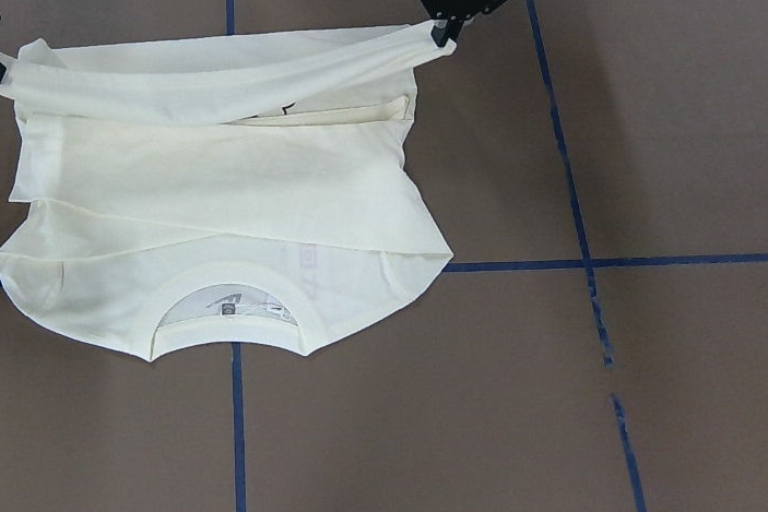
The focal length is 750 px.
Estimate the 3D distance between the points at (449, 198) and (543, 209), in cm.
11.1
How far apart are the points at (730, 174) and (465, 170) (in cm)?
32.8
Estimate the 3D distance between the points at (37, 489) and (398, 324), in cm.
39.9
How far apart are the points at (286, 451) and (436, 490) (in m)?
0.154
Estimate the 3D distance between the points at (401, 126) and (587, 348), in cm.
32.0
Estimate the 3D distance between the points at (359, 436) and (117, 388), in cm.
25.5
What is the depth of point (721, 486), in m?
0.763
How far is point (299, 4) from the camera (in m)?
0.992
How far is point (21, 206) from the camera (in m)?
0.854
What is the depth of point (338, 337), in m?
0.809
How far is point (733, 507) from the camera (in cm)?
75.5
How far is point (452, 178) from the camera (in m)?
0.895
